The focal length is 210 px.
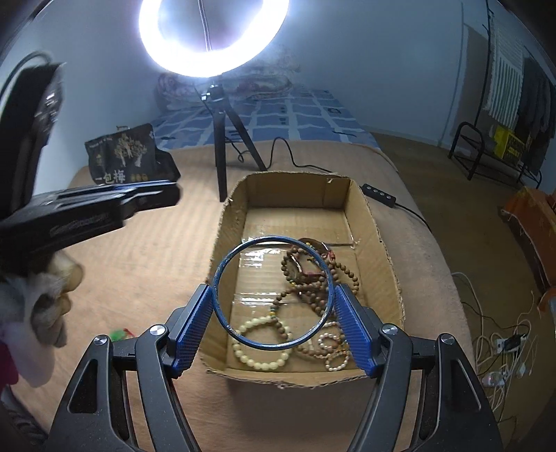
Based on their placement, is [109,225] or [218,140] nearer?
[109,225]

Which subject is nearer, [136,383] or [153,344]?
[153,344]

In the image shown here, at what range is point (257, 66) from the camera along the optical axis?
2.622 feet

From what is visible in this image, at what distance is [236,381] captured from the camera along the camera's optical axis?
0.568ft

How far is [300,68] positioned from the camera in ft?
2.708

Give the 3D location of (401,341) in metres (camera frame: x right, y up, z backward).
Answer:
(0.049, -0.042, -0.063)

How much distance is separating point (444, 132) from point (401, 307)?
2061mm

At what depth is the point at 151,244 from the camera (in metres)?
0.297

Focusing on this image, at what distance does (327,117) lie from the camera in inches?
29.09

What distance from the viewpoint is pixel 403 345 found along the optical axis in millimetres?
60

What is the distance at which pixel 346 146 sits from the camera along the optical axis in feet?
1.684

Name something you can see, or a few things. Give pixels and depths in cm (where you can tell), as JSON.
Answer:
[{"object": "watch", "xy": [313, 275], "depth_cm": 22.8}, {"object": "thin blue bangle", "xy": [243, 336]}, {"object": "box", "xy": [379, 243], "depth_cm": 21.4}, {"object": "small pearl bracelet", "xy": [335, 365]}, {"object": "cream bead bracelet", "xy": [258, 365]}]

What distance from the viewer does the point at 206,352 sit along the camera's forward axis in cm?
14.9

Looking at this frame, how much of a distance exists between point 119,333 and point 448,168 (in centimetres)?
186.6

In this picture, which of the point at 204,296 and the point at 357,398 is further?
the point at 357,398

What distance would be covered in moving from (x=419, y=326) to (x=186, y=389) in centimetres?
27.6

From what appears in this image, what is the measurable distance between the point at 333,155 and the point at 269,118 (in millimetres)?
379

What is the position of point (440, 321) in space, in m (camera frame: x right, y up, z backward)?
(0.219, -0.118, -0.198)
